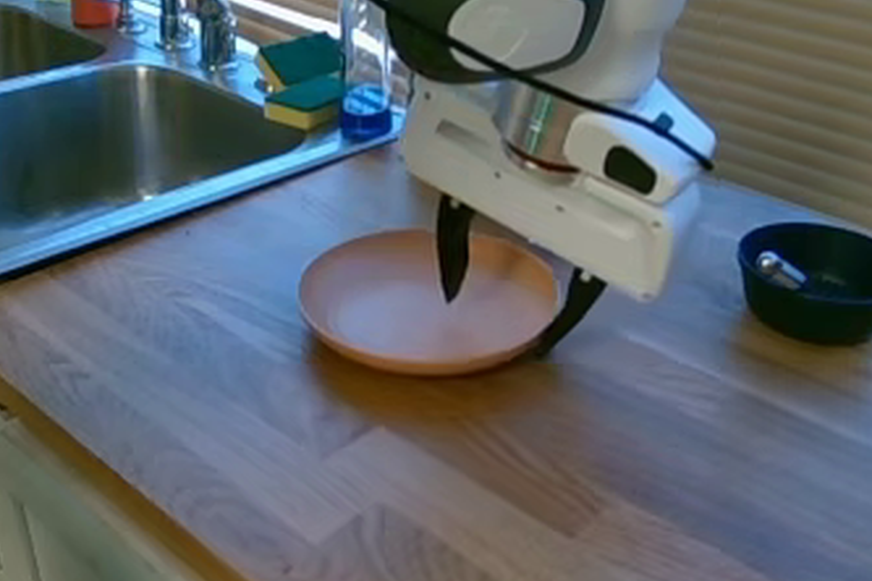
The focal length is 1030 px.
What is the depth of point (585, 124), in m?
0.56
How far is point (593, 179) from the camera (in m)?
0.59
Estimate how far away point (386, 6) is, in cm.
48.4
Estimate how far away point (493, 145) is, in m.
0.63
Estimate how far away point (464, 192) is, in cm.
66.3
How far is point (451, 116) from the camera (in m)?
0.64
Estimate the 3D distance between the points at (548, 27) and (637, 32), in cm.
6.4
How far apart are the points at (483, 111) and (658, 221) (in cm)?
12.5
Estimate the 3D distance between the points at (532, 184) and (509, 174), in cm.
1.7
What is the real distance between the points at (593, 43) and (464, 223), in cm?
19.8
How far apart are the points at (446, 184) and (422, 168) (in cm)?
1.9
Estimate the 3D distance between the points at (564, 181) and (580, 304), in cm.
9.0
